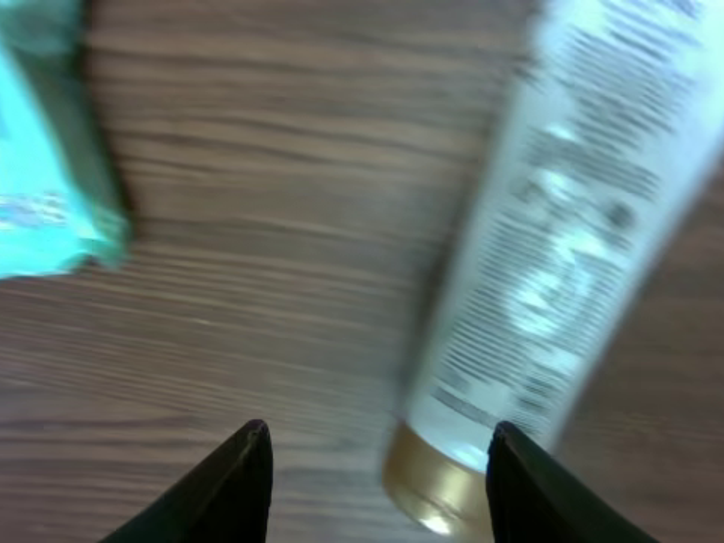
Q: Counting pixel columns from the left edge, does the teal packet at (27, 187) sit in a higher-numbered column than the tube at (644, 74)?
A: No.
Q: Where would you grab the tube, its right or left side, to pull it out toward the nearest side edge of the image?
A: Right.
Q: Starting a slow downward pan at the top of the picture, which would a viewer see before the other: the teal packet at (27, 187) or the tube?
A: The tube.
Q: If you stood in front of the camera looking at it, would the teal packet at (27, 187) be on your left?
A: No.
